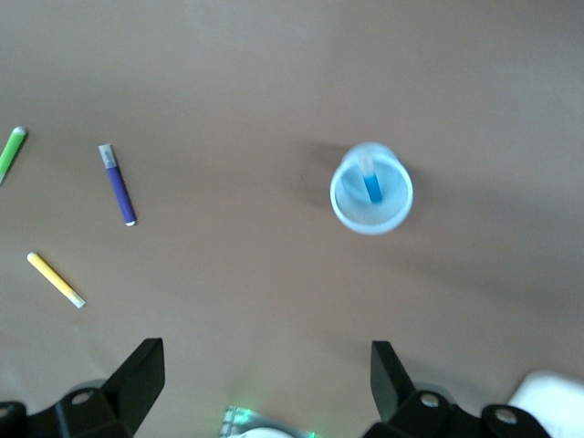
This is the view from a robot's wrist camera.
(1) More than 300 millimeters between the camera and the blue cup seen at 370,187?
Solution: Yes
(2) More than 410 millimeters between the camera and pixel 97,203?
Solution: Yes
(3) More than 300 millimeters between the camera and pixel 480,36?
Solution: Yes
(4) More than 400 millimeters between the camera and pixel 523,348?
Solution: Yes
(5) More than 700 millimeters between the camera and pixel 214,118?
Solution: No
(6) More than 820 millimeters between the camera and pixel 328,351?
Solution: No
